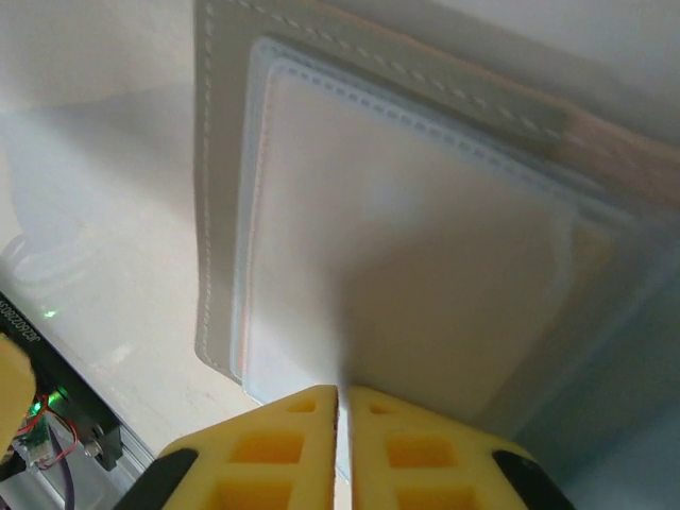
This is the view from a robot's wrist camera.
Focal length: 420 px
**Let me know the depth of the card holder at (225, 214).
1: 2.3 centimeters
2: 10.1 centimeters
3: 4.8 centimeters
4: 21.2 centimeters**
2

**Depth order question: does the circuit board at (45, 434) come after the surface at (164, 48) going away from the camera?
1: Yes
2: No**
1

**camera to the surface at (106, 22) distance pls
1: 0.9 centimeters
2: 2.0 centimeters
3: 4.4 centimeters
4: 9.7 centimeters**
4

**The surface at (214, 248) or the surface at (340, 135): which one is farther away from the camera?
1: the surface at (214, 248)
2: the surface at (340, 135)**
1

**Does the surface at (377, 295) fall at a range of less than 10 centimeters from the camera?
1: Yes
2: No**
1

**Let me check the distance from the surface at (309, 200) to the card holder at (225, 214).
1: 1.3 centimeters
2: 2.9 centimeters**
2

